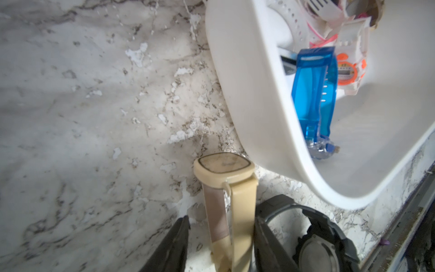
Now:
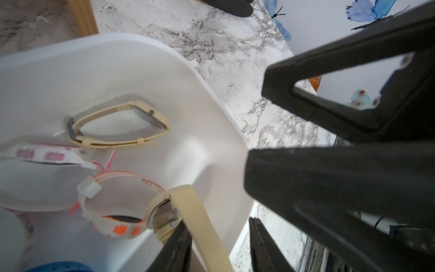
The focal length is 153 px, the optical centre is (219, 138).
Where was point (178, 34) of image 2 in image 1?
out of view
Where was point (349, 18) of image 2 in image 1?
out of view
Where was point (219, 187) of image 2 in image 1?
[380, 99]
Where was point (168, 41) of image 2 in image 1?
out of view
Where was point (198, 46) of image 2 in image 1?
out of view
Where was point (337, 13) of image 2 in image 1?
out of view
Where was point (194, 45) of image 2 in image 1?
out of view
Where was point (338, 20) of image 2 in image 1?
out of view
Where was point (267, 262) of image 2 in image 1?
on the gripper
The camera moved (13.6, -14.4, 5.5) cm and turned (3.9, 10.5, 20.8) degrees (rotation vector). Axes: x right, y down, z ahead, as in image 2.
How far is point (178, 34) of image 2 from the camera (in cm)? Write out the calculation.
Match in image 1: out of view, so can't triangulate
Estimated depth ≈ 21.4 cm
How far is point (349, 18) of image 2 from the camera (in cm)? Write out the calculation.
Match in image 1: out of view, so can't triangulate
Estimated depth ≈ 34.6 cm
